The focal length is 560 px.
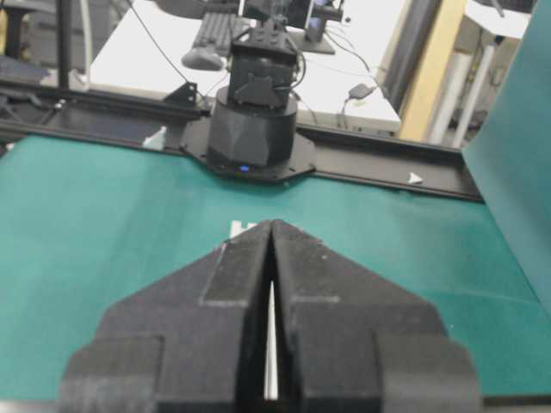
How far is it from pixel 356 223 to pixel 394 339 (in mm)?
672

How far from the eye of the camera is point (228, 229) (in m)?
0.68

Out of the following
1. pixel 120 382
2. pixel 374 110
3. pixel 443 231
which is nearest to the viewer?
pixel 120 382

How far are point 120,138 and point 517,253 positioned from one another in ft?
1.89

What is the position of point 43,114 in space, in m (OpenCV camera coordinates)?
(-0.354, -0.156, 0.867)

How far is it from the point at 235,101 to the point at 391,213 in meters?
0.26

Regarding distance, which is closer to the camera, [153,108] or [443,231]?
[443,231]

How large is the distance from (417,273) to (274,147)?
252 mm

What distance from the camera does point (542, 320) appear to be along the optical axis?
630 mm

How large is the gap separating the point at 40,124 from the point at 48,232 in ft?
0.94

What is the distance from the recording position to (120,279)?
0.57 m

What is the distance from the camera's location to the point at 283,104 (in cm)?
71.1

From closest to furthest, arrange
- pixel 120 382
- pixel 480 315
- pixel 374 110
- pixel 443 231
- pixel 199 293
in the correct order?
1. pixel 120 382
2. pixel 199 293
3. pixel 480 315
4. pixel 443 231
5. pixel 374 110

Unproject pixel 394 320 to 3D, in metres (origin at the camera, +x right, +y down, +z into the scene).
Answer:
(0.018, 0.015, 0.080)

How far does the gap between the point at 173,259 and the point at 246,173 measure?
0.645 feet

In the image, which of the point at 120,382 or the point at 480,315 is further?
the point at 480,315

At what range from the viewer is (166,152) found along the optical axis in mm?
817

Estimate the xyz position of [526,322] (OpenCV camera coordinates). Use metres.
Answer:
(0.284, 0.120, 0.621)

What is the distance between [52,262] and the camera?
57.2 cm

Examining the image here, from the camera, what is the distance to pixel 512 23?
6.622 ft

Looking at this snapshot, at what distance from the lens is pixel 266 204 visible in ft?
2.44

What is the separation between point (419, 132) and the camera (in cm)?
149.0
